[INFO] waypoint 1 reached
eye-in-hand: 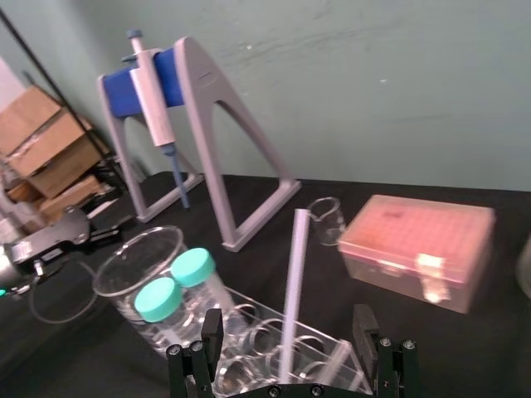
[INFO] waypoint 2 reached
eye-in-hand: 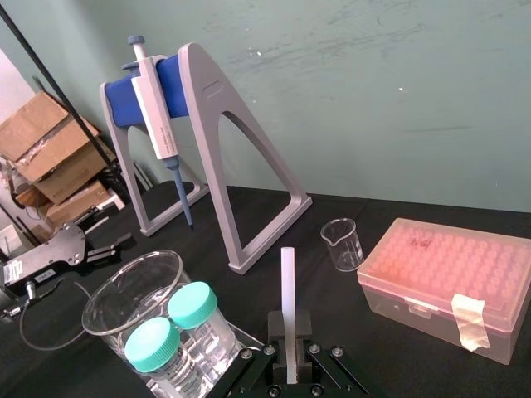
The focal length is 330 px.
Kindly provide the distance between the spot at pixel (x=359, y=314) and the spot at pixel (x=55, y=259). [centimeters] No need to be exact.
36 cm
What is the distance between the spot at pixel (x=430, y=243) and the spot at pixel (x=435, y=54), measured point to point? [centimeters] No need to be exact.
40 cm
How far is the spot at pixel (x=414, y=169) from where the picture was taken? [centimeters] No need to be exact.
70 cm
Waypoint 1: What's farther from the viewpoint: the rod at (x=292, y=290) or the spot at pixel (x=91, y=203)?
The spot at pixel (x=91, y=203)
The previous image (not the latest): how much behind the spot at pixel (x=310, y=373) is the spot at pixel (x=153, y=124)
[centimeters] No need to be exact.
19 cm
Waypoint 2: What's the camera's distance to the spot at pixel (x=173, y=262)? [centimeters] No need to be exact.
30 cm
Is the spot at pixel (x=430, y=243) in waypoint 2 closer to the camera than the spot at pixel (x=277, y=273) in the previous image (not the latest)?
Yes
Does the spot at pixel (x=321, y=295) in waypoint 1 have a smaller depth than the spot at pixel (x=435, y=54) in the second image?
Yes
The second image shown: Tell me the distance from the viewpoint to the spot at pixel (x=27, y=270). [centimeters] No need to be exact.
39 cm
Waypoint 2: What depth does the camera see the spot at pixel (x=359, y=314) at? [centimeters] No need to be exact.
32 cm
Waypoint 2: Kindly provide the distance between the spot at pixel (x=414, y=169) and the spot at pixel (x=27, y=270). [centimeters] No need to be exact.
70 cm
